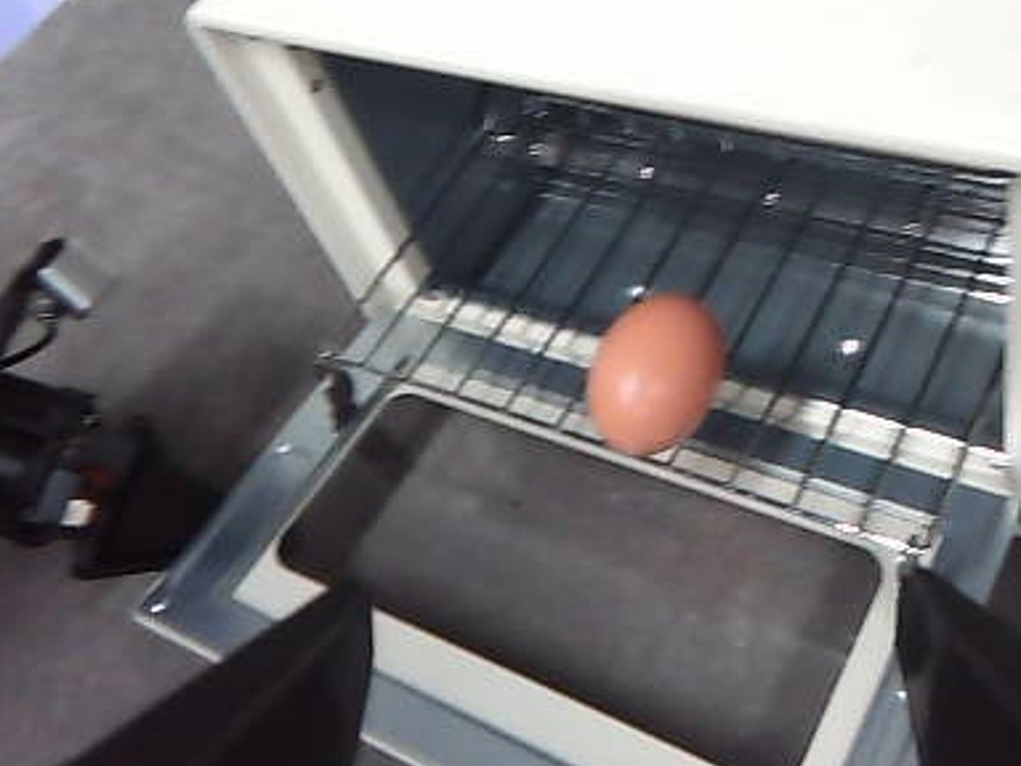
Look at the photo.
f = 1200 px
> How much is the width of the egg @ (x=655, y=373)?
~4.4 centimetres
